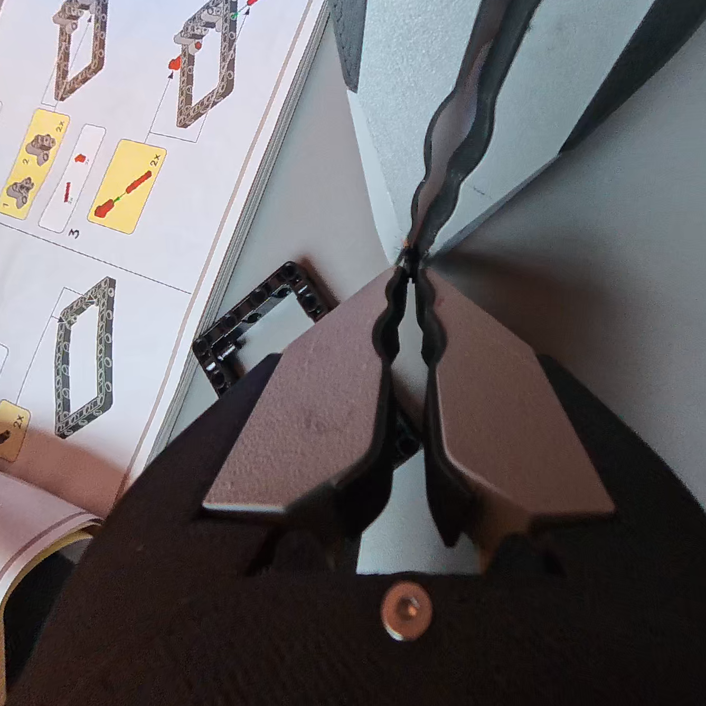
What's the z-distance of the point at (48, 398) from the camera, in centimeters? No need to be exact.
21
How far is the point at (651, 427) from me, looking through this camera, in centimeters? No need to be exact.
12
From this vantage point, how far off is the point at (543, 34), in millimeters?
86
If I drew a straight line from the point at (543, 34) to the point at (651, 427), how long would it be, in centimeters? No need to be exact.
12
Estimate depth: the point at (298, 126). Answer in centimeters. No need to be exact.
18
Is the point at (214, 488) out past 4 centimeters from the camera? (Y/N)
Y
